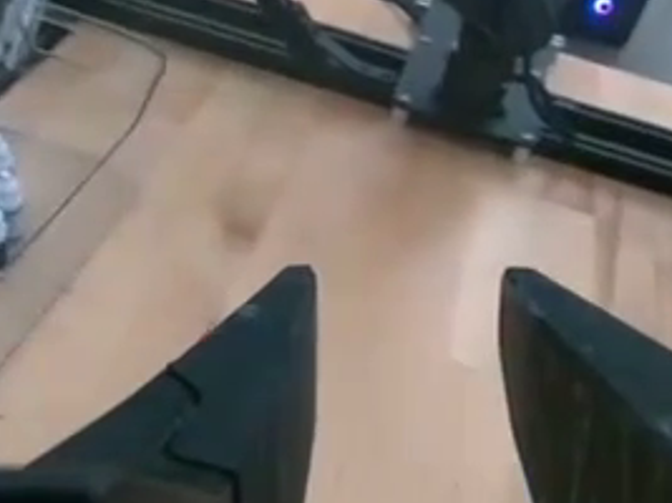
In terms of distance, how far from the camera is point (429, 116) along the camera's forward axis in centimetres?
68.1

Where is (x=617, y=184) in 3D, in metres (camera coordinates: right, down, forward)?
(0.238, -0.057, 0.690)

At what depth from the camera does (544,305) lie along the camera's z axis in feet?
0.318

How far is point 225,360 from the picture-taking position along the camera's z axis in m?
0.081

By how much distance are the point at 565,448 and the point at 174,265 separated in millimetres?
463

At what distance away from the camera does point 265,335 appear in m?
0.087

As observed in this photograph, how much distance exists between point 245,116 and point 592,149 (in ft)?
0.965

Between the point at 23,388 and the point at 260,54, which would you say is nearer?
the point at 23,388

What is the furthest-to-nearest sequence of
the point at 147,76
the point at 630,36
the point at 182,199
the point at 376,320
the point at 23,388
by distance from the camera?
the point at 630,36 → the point at 147,76 → the point at 182,199 → the point at 376,320 → the point at 23,388

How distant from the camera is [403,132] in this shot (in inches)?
27.01

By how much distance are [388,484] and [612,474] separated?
0.391m

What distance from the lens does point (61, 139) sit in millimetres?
600

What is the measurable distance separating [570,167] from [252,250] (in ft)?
0.981

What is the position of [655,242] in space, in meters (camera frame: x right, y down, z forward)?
(0.251, -0.008, 0.645)

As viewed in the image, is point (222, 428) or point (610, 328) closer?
point (222, 428)

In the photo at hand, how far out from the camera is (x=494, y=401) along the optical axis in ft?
1.668

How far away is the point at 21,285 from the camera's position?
498 millimetres

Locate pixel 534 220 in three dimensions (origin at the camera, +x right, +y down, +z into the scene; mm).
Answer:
(154, -26, 637)

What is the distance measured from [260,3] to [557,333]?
0.632 meters

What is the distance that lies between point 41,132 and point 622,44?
2471 millimetres

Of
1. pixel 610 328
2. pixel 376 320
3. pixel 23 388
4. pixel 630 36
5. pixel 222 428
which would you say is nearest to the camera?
pixel 222 428

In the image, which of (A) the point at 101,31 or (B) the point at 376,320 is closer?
(B) the point at 376,320

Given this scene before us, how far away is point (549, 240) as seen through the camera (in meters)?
0.624
